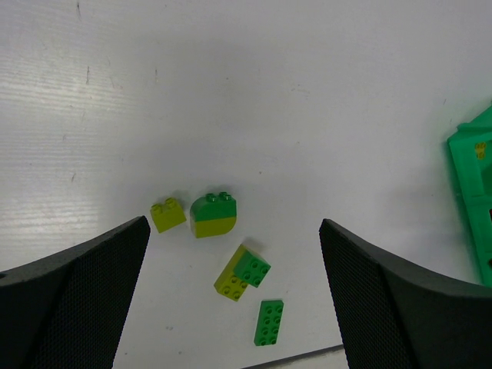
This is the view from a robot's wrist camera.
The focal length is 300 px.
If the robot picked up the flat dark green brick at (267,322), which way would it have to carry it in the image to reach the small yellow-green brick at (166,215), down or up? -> Up.
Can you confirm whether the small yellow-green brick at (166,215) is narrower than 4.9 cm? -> Yes.
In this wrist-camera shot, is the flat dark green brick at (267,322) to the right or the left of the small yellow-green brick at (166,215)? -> Right.
